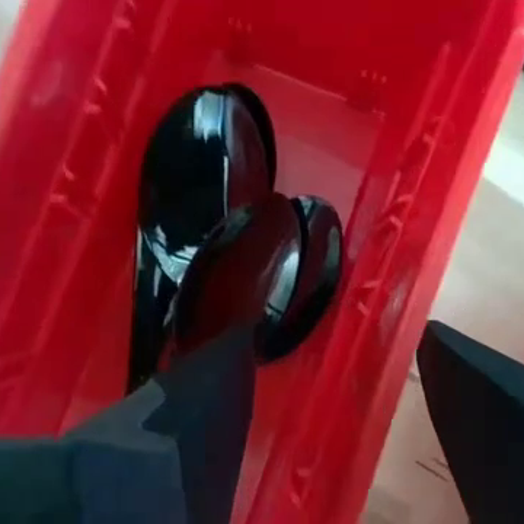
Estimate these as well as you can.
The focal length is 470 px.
Operator: The gripper must shift which way to line up with the long red bin at (x=380, y=77), left or right? Answer in a sentence.
Robot: The side of the gripper that the long red bin at (x=380, y=77) is on is the right.
Operator: Distance the end effector must still advance to draw level with the long red bin at (x=380, y=77)? Answer in a sentence.
Robot: The axial distance from the jaws to the long red bin at (x=380, y=77) is 3.7 inches.
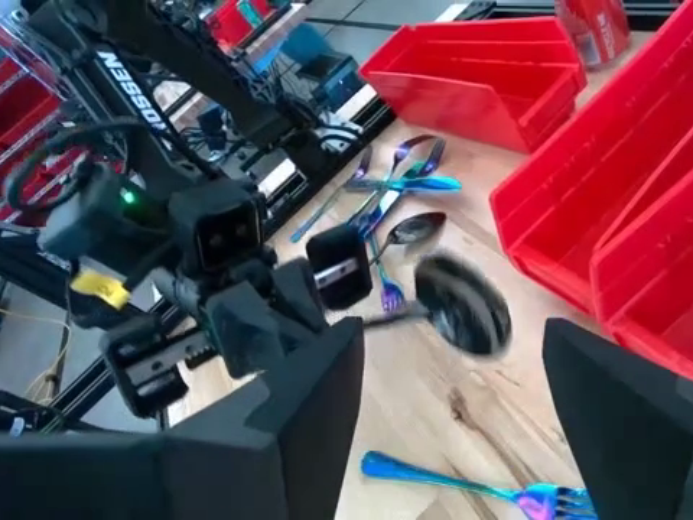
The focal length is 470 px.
Operator: The gripper must shift which way to line up with the fork at (x=536, y=497), left or right? Answer in a sentence.
Robot: The side of the gripper that the fork at (x=536, y=497) is on is the right.
Operator: Distance the end effector must still advance to draw level with the fork at (x=536, y=497)? Answer in a sentence.
Robot: The axial distance from the jaws to the fork at (x=536, y=497) is 5.3 inches.
